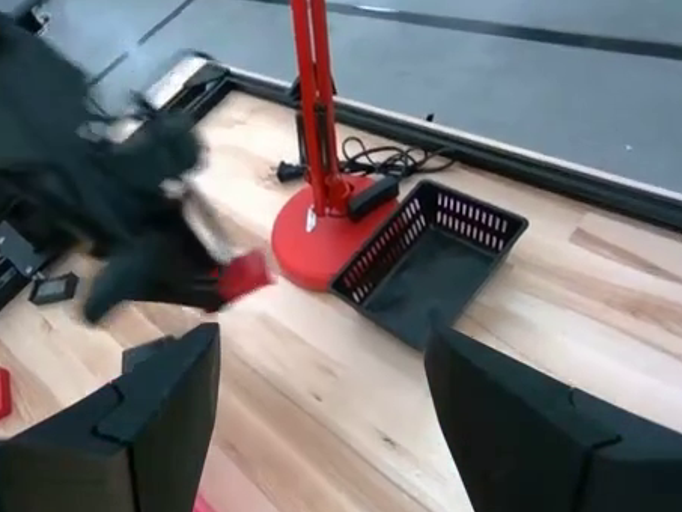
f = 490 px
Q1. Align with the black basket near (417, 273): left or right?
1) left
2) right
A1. 2

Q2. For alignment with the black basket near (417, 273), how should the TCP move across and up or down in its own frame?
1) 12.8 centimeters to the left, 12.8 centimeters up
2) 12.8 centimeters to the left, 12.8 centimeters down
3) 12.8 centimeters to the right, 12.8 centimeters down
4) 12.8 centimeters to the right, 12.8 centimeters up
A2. 3

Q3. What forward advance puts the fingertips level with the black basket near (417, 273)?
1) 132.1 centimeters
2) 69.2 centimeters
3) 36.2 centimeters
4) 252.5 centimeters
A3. 3

